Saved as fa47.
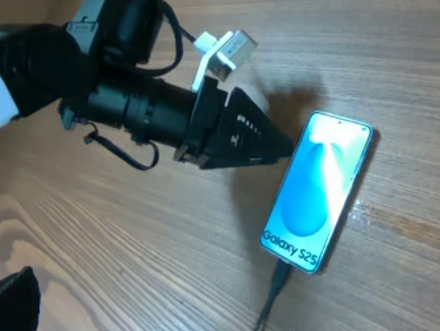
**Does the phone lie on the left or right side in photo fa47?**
Right

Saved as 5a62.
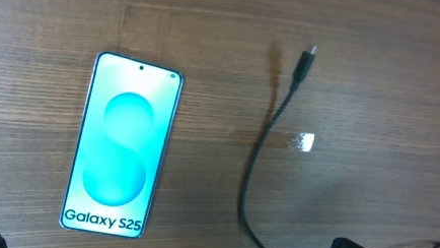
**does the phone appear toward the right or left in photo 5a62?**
Left

